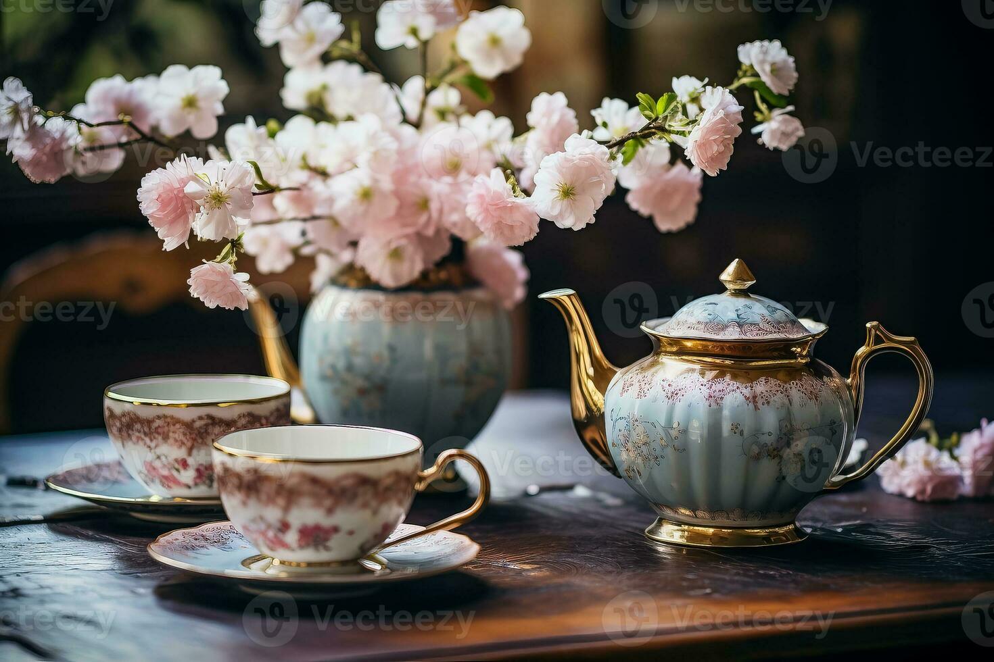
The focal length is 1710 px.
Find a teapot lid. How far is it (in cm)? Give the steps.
Pixel: (734, 313)
Opposite edges: (656, 327), (793, 315)
Apparent span = sqrt((793 - 656)**2 + (327 - 315)**2) = 138 px
Physical span ~ 7.6 cm
Distance = focal length * physical span / apparent span = 1710 * 7.6 / 138 = 94.2 cm
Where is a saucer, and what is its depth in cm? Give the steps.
Pixel: (312, 581)
Opposite edges: (148, 551), (470, 560)
Apparent span = sqrt((470 - 148)**2 + (560 - 551)**2) = 322 px
Physical span ~ 16.6 cm
Distance = focal length * physical span / apparent span = 1710 * 16.6 / 322 = 88.2 cm
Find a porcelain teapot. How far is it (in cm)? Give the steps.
Pixel: (727, 415)
Opposite edges: (573, 403), (919, 424)
Apparent span = sqrt((919 - 573)**2 + (424 - 403)**2) = 347 px
Physical span ~ 18.9 cm
Distance = focal length * physical span / apparent span = 1710 * 18.9 / 347 = 93.1 cm
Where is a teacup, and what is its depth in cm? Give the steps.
Pixel: (327, 490)
Opposite edges: (218, 488), (488, 490)
Apparent span = sqrt((488 - 218)**2 + (490 - 488)**2) = 270 px
Physical span ~ 13.5 cm
Distance = focal length * physical span / apparent span = 1710 * 13.5 / 270 = 85.5 cm
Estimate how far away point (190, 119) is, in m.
1.082
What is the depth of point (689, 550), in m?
0.947
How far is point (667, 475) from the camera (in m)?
0.932
